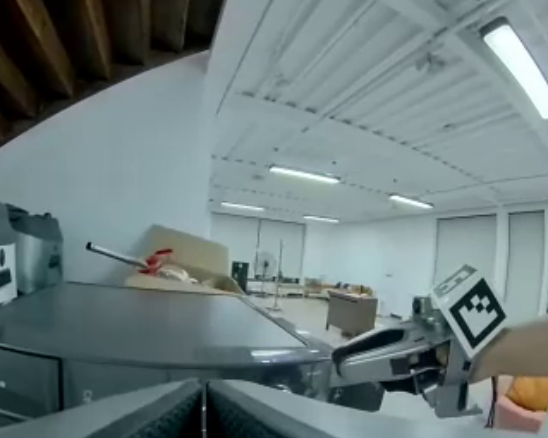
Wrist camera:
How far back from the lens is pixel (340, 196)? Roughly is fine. Approximately 506cm.
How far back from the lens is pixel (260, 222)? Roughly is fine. Approximately 556cm.
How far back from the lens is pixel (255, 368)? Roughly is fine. Approximately 30cm.
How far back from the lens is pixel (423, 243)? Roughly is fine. Approximately 533cm.
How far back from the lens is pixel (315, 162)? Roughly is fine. Approximately 407cm.
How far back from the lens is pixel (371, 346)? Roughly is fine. Approximately 33cm.
